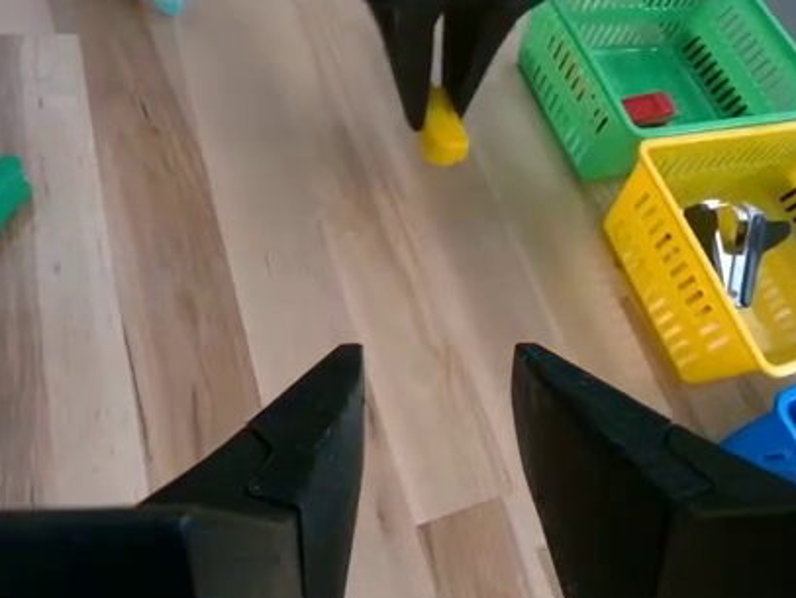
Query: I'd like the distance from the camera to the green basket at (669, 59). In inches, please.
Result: 16.1 in
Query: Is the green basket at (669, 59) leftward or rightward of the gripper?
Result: right
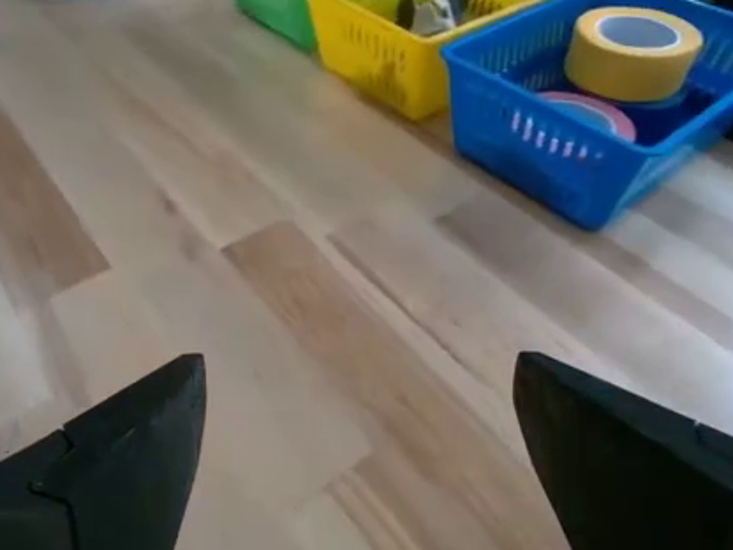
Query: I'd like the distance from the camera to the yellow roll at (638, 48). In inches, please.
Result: 11.1 in
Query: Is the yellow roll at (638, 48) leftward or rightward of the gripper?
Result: right
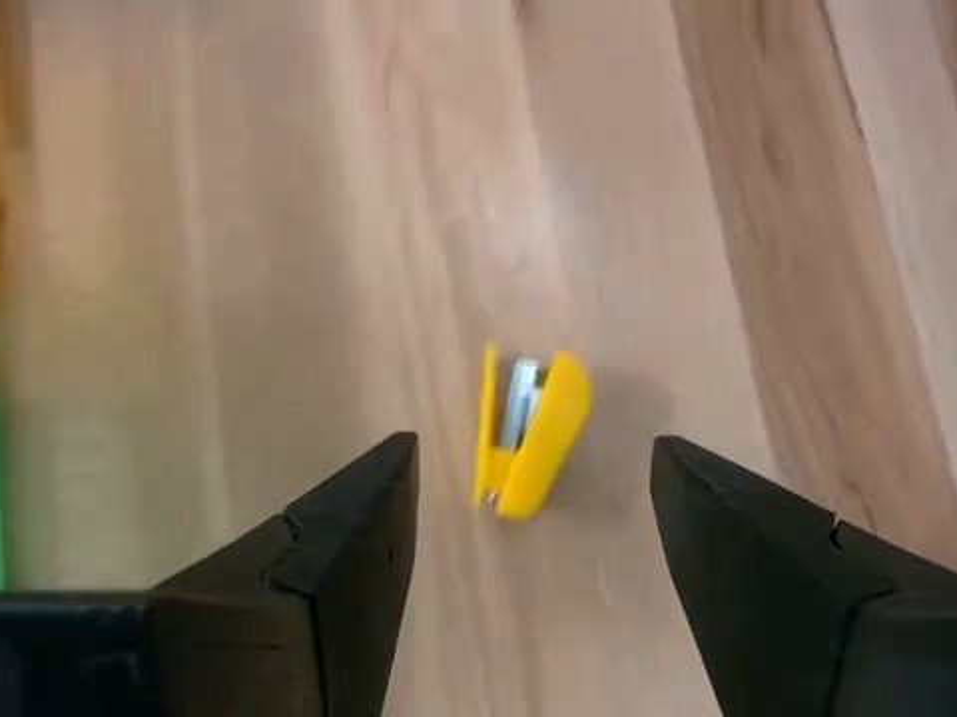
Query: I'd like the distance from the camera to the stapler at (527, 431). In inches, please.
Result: 5.8 in
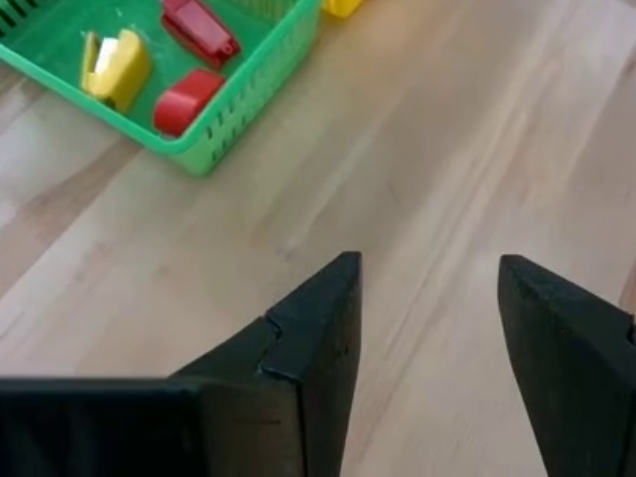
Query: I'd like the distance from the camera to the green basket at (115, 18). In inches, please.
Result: 10.3 in
